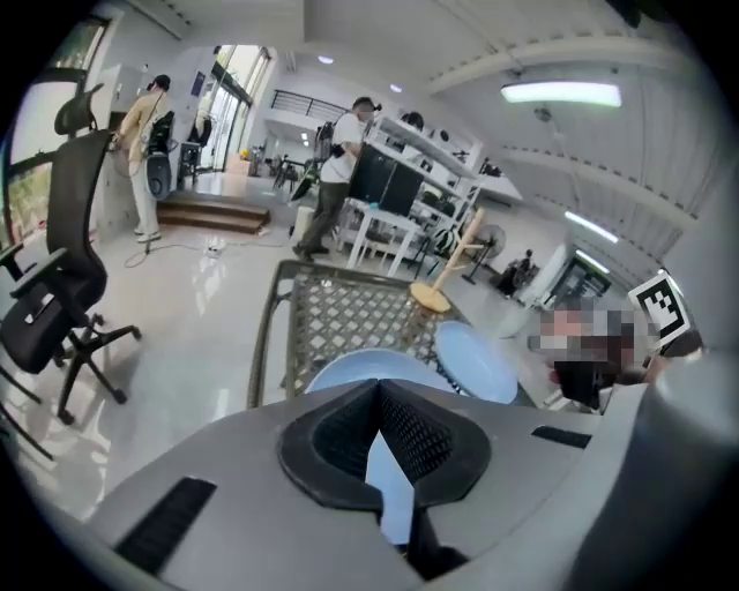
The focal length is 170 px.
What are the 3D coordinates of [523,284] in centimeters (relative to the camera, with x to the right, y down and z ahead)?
(453.2, -29.4, 438.7)

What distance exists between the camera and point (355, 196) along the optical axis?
1.353m

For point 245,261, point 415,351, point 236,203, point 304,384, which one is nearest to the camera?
point 304,384

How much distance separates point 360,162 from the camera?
3.856 feet

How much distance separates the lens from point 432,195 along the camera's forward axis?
8.417 feet

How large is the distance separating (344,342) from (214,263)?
165.2 cm

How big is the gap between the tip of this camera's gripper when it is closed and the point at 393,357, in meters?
0.178

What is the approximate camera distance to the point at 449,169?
101.08 inches

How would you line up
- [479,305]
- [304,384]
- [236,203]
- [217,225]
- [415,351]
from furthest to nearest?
[479,305]
[236,203]
[217,225]
[415,351]
[304,384]

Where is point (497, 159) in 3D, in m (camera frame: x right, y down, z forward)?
(2.536, -2.802, 2.646)

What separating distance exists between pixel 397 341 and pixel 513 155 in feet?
13.632

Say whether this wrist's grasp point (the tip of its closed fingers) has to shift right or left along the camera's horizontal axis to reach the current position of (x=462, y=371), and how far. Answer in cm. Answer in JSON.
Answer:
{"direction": "right", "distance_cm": 20.1}

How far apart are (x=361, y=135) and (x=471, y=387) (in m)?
1.910

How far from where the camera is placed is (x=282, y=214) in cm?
259.1

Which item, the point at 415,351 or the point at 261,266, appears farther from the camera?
the point at 261,266

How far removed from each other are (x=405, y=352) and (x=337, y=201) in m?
1.654

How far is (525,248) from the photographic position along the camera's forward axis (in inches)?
170.60

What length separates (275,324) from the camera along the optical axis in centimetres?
32.0

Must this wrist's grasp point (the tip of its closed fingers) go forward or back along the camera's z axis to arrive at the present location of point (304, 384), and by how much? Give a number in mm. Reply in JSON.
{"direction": "forward", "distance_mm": 122}

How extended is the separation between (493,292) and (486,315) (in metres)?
1.949

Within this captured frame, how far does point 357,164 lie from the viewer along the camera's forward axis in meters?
1.174

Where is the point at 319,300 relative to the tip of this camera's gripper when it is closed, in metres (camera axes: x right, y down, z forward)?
(-0.138, -0.038, 0.287)

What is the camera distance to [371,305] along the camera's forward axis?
464 mm

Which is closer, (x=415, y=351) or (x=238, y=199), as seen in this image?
(x=415, y=351)

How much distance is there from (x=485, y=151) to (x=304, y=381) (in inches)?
166.06

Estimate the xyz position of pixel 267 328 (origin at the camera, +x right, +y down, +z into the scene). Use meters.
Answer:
(-0.183, 0.058, 0.266)
